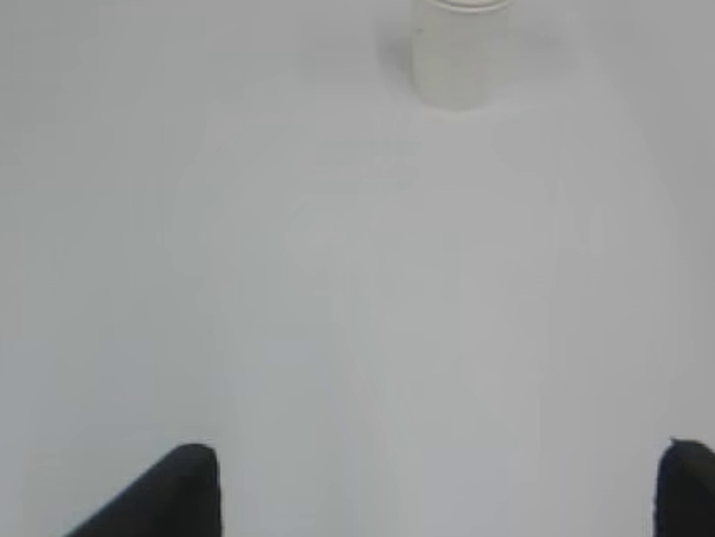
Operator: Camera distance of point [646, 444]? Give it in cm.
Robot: approx. 39.1 centimeters
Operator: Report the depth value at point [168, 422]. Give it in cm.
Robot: approx. 40.4 centimeters
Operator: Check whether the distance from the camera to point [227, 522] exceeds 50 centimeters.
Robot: no
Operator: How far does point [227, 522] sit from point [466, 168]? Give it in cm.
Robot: approx. 25.7 centimeters
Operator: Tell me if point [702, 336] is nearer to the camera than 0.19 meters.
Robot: no
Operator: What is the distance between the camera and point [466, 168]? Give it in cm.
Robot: approx. 51.3 centimeters
